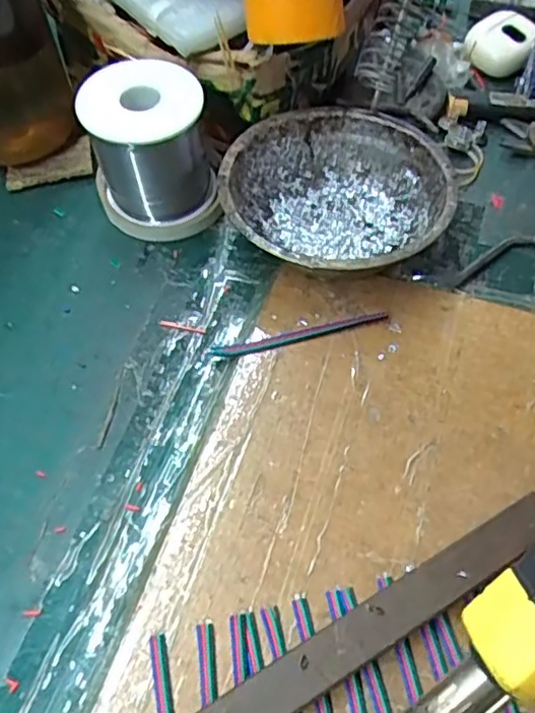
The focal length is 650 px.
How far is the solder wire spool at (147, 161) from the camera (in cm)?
36.9
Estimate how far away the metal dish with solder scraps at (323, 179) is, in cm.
37.0
